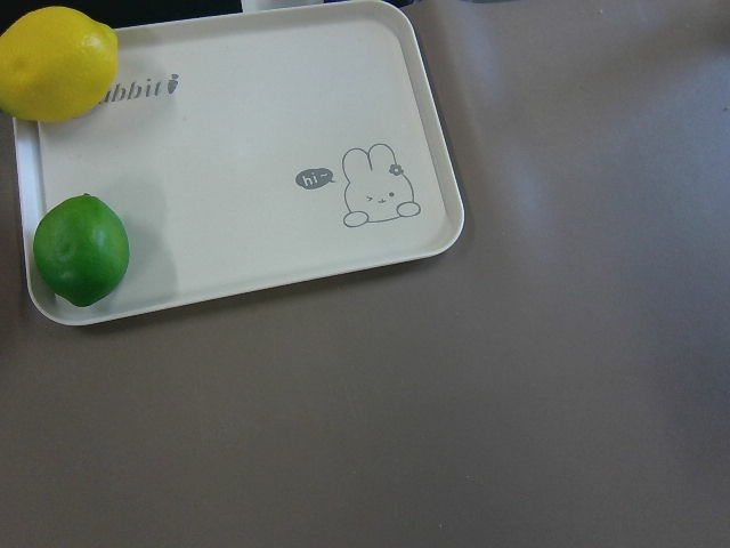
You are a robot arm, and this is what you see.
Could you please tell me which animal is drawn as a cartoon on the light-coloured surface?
The cartoon drawing shows a rabbit.
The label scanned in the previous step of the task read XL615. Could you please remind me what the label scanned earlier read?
The label read XL615.
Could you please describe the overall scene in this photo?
A pale rectangular tray with rounded corners and grey printed decorations sits on a plain brownish-grey surface. Two pieces of fruit are at the left side of the tray, and much of the surface around it is empty.
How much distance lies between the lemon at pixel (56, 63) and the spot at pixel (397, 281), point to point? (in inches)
10.7
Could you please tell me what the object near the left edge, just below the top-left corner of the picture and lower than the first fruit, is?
It is a green lime.
